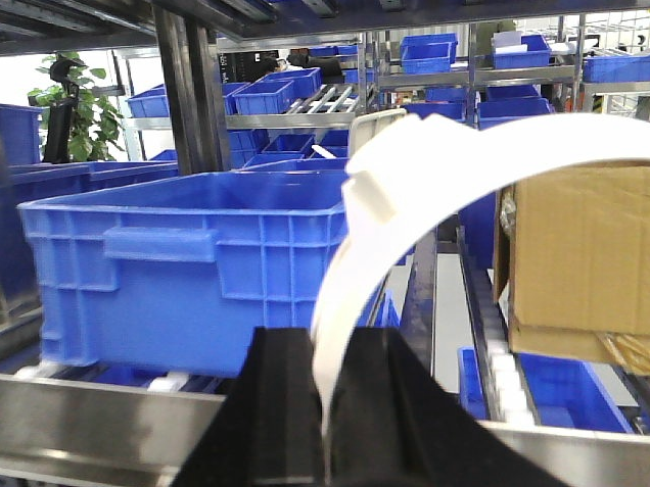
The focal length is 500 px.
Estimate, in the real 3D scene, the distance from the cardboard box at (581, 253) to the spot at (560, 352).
Approximately 0.105m.
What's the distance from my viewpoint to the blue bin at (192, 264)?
I'd estimate 0.467m.
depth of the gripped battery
I can't tell, because I don't see any gripped battery.
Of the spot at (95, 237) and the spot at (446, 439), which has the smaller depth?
The spot at (446, 439), it seems.
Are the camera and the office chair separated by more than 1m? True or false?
The camera can't see the office chair from here.
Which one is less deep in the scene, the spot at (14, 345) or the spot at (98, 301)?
The spot at (98, 301) is the nearer one.
